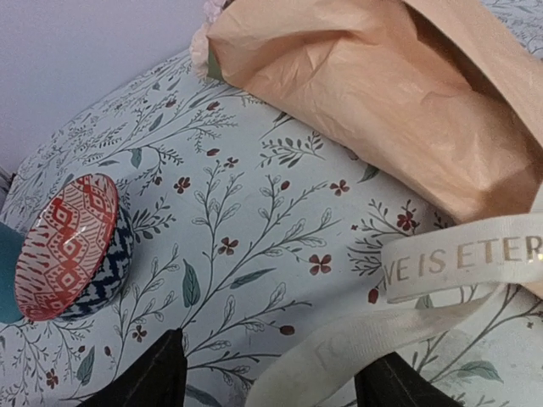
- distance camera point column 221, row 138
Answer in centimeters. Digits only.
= 25.5
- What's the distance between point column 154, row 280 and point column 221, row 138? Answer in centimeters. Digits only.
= 13.5
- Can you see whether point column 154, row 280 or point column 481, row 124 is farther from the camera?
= point column 154, row 280
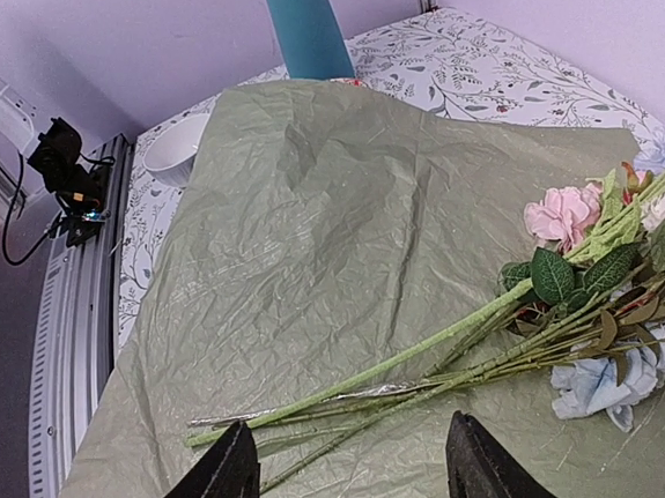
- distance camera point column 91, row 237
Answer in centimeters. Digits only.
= 52.6
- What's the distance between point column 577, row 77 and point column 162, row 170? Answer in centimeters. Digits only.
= 57.5
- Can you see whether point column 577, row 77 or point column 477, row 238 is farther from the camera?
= point column 577, row 77
